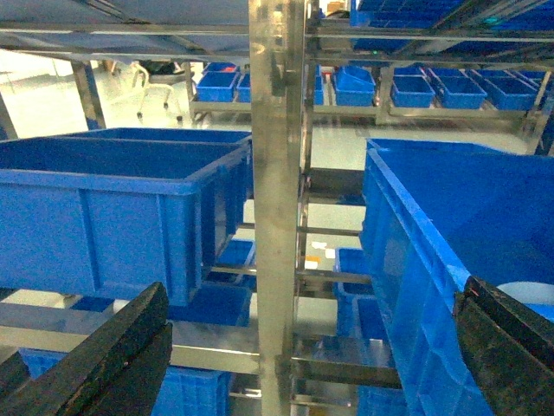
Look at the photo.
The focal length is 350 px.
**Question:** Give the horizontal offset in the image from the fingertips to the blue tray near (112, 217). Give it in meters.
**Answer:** 0.217 left

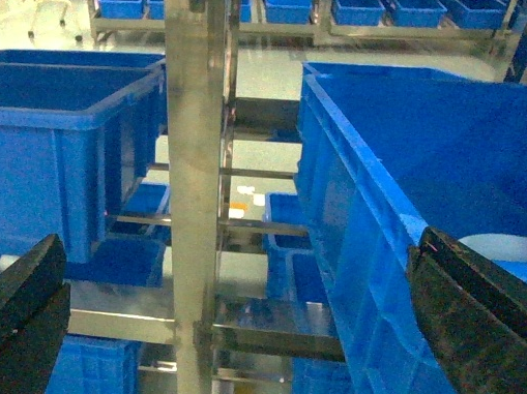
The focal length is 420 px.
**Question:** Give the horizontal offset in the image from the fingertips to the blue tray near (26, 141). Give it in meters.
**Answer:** 0.184 left

